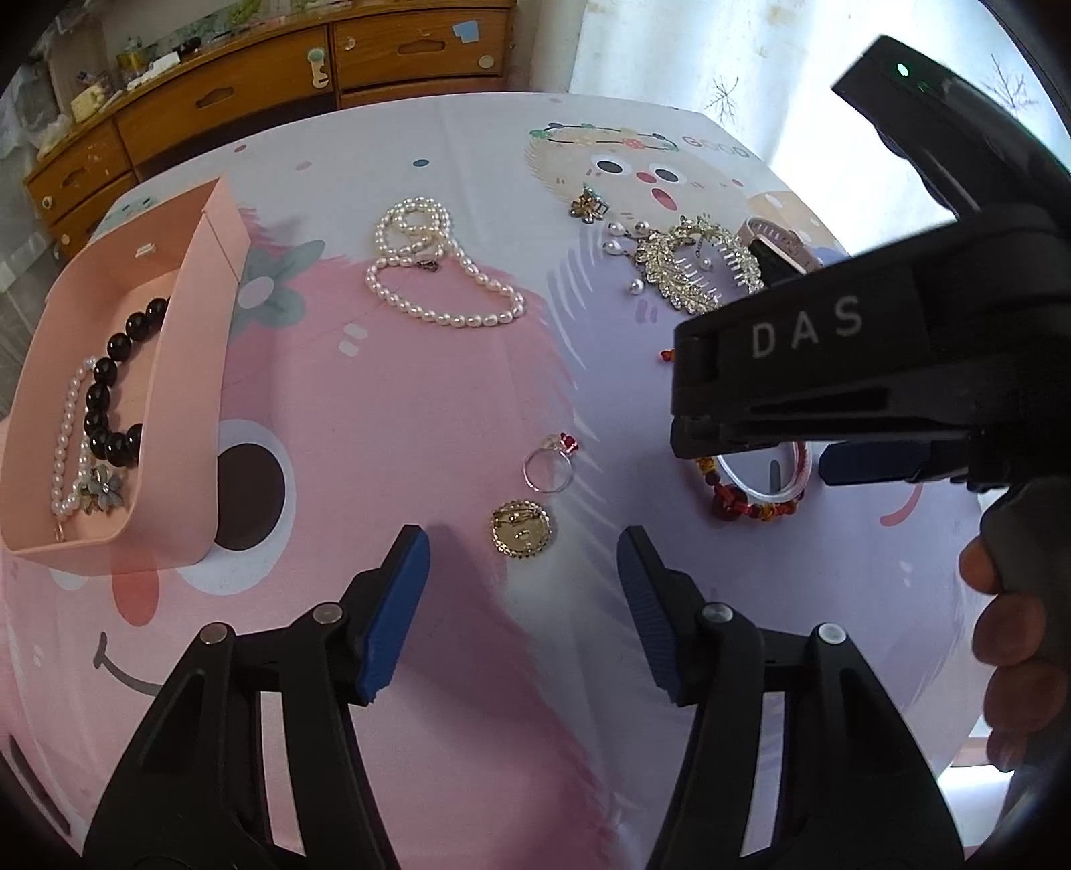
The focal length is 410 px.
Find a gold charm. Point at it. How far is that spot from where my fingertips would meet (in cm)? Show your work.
Where the fingertips would meet: at (524, 527), depth ≈ 13.1 cm
Gold charm: at (519, 524), depth ≈ 13.3 cm
Ahead = object depth - fingertip depth = 13.3 - 13.1 = 0.2 cm
Right of the fingertips ≈ -0.2 cm
Down from the fingertips ≈ 0.0 cm
Distance = sqrt(ahead^2 + right^2 + down^2) = sqrt(0.2^2 + (-0.2)^2 + 0.0^2) = 0.3 cm
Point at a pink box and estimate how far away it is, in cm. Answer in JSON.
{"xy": [180, 373], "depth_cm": 10.9}
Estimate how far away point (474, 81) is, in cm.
62.3
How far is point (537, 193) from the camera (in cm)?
21.9
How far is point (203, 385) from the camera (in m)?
0.127
